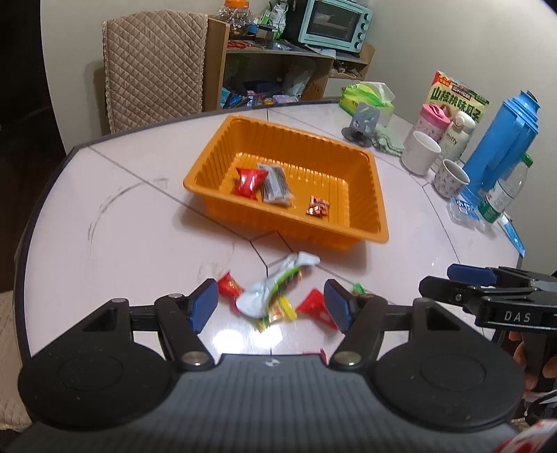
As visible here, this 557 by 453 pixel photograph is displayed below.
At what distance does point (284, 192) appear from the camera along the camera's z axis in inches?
15.63

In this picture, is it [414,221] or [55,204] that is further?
[414,221]

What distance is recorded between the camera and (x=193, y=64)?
36.31 inches

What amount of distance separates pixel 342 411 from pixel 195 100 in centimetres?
121.4

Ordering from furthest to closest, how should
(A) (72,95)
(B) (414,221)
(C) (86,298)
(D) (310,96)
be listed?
(D) (310,96), (A) (72,95), (B) (414,221), (C) (86,298)

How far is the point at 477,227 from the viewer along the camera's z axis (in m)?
0.491

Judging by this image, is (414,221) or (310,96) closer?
(414,221)

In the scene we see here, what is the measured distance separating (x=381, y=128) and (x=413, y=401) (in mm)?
670

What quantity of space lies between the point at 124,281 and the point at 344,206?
1.187ft

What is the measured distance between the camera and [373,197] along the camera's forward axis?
376 millimetres

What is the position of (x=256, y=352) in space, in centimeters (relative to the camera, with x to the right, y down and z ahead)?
(-1.8, 14.7, 26.2)

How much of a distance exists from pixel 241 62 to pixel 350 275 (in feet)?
4.418

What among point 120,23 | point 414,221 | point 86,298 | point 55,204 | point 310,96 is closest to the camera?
point 86,298

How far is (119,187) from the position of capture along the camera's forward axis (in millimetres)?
370

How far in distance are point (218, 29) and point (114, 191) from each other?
2.617 feet

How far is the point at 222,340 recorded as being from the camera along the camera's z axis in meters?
0.263

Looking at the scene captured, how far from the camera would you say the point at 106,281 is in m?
0.272

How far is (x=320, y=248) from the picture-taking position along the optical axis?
1.221 feet

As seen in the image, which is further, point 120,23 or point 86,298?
point 120,23

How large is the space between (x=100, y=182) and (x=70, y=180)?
0.072 metres

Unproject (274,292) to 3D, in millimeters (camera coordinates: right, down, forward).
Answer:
(3, 77, 274)

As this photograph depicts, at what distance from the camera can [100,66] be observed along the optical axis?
86.5 centimetres

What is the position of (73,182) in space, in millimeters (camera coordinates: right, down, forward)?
(-352, -68, 357)
